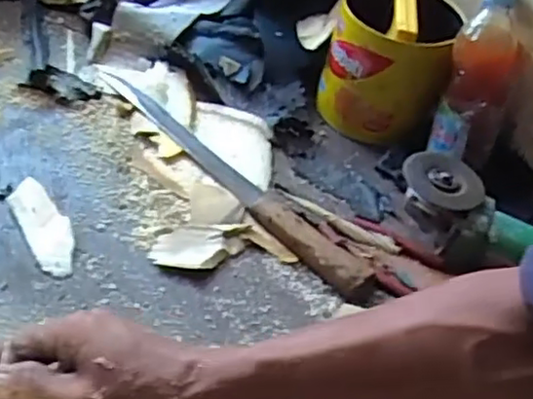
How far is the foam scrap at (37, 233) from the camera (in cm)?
67.0
